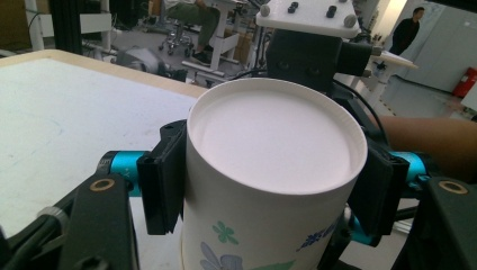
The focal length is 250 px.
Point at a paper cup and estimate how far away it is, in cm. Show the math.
Position in the image: (277, 151)
Opposite edges: (188, 174), (358, 174)
Size in pixels = 358 − 188 = 170 px
Real size ≈ 5.3 cm
Depth = focal length × real size ÷ size in pixels = 250 × 5.3 ÷ 170 = 7.8 cm
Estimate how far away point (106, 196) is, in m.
0.06
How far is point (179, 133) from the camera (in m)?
0.09
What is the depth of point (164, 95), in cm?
46.6
